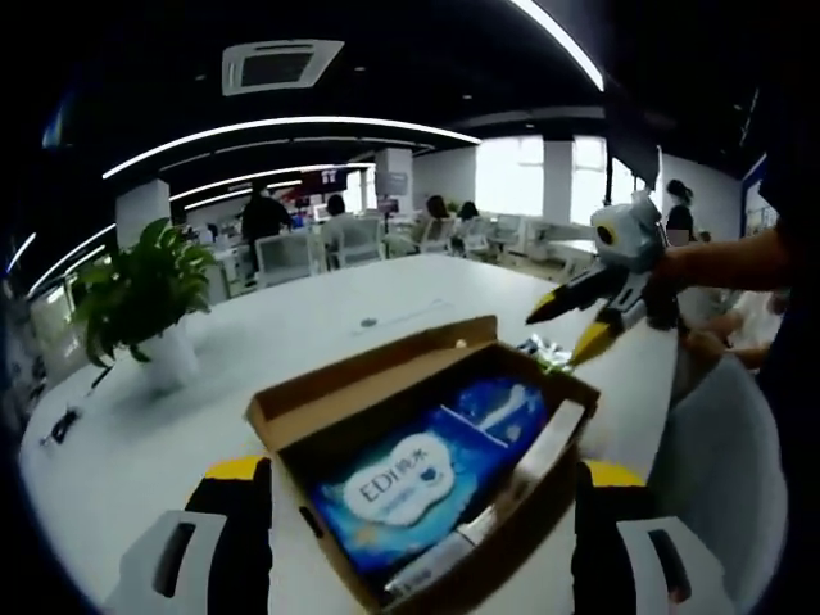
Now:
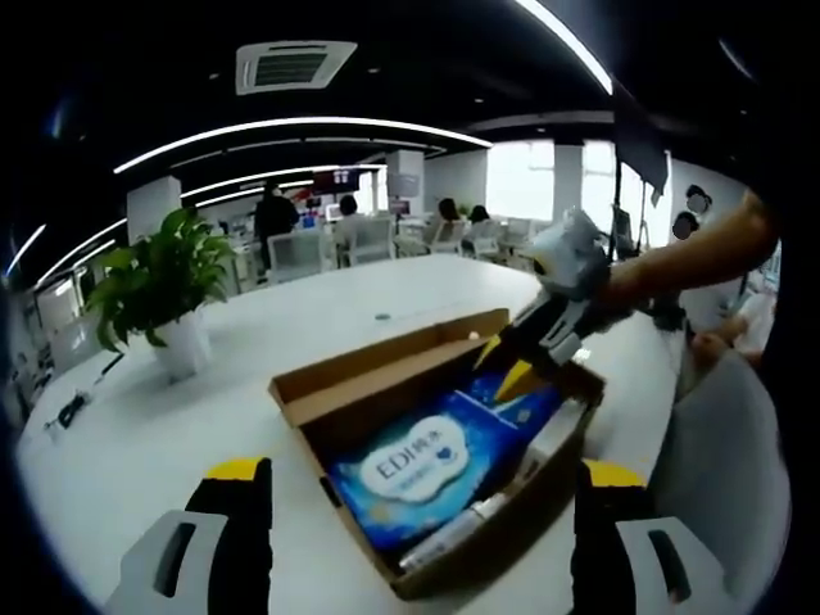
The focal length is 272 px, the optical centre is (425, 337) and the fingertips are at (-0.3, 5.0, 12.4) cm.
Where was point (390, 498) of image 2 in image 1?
[374, 522]
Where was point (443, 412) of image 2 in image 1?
[428, 430]
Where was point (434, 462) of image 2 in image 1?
[418, 484]
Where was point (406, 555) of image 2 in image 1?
[391, 578]
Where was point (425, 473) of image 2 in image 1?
[409, 495]
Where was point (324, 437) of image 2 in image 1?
[306, 457]
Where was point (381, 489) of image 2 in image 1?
[365, 513]
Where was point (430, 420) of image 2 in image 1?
[414, 438]
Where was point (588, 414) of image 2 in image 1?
[580, 427]
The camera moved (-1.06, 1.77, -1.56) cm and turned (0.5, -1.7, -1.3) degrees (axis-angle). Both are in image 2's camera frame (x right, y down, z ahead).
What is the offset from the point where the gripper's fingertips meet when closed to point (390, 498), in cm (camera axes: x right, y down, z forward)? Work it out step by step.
Match in image 1: (374, 522)
Lens distortion: too large to triangulate
Depth by eye ≈ 20.3 cm
Right of the camera ≈ -3.0 cm
Down from the camera ≈ 13.9 cm
Offset = (right, down, depth) - fingertips = (-3.0, 13.9, 20.3) - (-0.3, 5.0, 12.4) = (-2.7, 8.9, 7.9) cm
Would closing now pinch that exact spot? no
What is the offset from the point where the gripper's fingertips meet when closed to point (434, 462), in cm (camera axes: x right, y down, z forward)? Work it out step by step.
Match in image 1: (418, 484)
Lens distortion: too large to triangulate
Depth by eye ≈ 23.2 cm
Right of the camera ≈ 0.8 cm
Down from the camera ≈ 11.6 cm
Offset = (right, down, depth) - fingertips = (0.8, 11.6, 23.2) - (-0.3, 5.0, 12.4) = (1.1, 6.6, 10.8) cm
Would closing now pinch that exact spot? no
